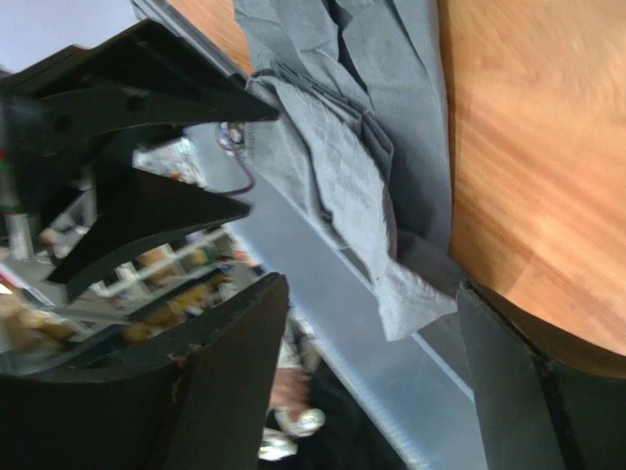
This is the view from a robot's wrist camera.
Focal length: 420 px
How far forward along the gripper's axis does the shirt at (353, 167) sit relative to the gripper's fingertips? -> 16.6 centimetres
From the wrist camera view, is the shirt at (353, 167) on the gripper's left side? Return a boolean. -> true
